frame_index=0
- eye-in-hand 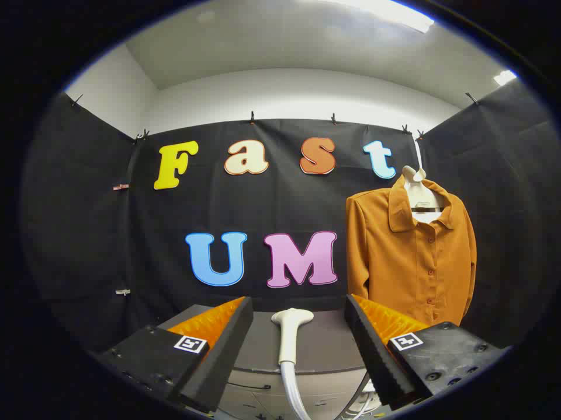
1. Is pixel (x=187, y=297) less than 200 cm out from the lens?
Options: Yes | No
Yes
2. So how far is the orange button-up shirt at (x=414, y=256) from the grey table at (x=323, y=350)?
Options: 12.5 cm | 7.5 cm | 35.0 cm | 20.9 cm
35.0 cm
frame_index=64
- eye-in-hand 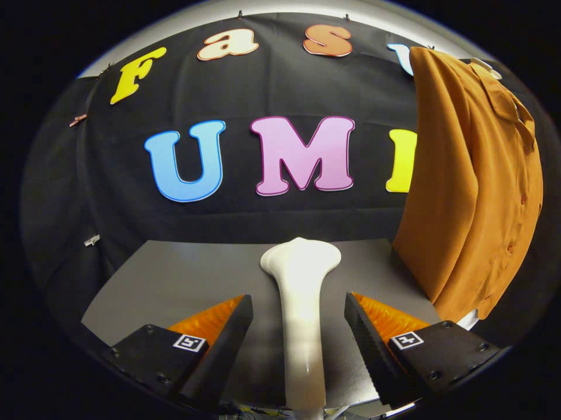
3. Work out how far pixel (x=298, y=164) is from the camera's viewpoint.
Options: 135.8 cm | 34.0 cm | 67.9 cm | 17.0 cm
67.9 cm
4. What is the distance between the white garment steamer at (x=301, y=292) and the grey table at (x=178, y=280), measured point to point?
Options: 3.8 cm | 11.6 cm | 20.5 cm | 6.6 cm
20.5 cm
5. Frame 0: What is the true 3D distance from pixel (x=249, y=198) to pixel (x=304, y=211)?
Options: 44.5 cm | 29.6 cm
29.6 cm
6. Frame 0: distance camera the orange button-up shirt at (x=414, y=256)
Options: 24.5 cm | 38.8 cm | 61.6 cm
38.8 cm
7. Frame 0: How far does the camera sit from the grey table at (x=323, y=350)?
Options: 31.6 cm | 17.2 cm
31.6 cm
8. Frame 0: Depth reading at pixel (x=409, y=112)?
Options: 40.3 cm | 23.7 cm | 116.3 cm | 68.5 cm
116.3 cm
